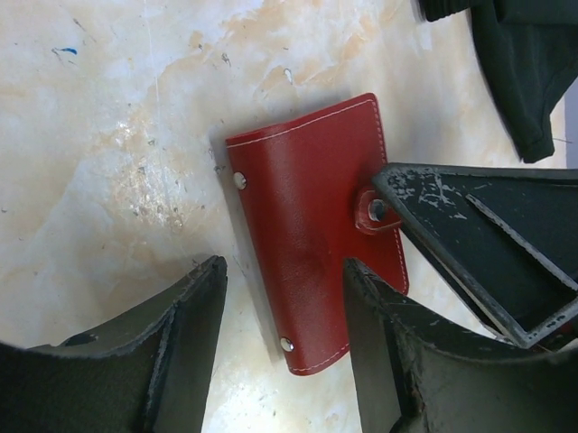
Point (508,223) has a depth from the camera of 14.3cm.
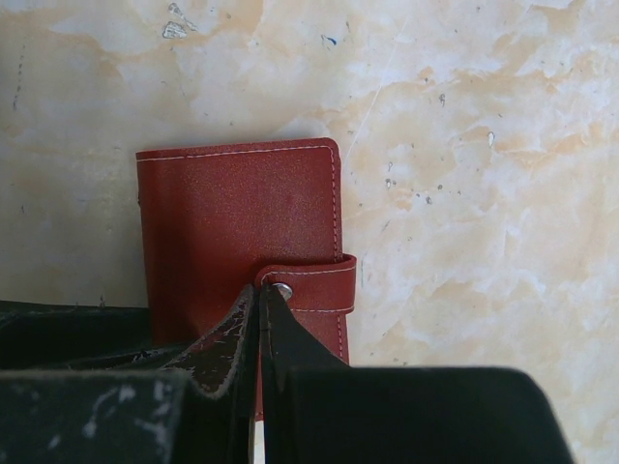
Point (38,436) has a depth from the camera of 2.9cm.
